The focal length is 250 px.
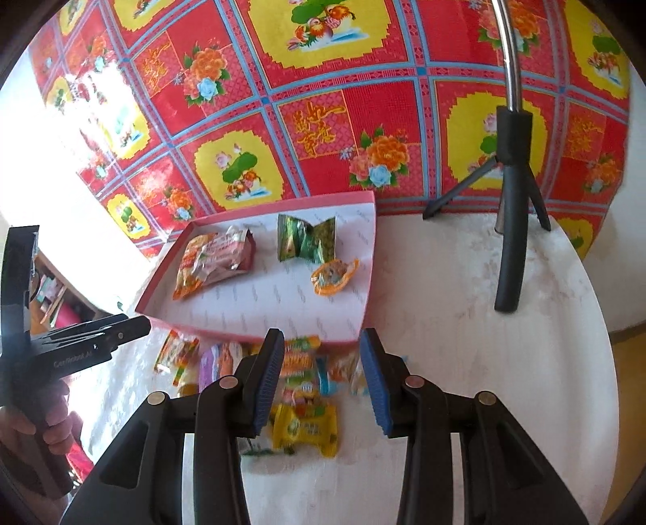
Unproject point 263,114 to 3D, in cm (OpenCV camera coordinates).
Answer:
(-6.2, -15.6, 20.7)

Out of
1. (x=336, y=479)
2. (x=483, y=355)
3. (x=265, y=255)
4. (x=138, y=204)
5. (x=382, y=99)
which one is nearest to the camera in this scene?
(x=336, y=479)

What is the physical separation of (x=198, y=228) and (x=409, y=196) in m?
0.30

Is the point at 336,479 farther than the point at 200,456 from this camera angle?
Yes

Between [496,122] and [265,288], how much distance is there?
0.930 feet

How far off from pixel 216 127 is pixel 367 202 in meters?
0.19

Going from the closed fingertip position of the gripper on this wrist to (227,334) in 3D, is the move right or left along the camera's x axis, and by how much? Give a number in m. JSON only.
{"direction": "left", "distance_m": 0.081}

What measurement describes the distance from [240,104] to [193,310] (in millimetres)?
232

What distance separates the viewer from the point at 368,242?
0.808 feet

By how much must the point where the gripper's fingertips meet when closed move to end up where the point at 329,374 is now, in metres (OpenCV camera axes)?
(0.002, 0.029, 0.016)

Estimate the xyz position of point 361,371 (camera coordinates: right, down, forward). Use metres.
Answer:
(0.022, 0.061, 0.139)

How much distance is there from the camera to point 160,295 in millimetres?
281

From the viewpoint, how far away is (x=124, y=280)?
0.68 metres

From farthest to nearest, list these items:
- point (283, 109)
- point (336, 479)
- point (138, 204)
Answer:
point (138, 204) → point (283, 109) → point (336, 479)

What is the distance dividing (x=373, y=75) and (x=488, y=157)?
0.14 metres

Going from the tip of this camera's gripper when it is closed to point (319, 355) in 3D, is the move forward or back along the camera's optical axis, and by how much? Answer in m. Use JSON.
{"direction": "forward", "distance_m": 0.029}

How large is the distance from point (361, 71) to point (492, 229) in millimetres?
204

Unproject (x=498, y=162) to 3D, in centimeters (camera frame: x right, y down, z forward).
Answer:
(13.9, -8.6, 14.9)

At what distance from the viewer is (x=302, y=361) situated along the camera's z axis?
0.500ft

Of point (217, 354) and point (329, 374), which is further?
point (217, 354)

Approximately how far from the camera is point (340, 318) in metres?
0.20

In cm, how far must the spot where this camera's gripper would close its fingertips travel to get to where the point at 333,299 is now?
8.7

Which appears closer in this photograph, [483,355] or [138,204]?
[483,355]

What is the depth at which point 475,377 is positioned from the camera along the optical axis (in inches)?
5.46

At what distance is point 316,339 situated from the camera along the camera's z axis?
0.16m

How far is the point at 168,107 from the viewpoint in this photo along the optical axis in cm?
19.8

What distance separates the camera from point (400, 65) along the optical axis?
14.7cm
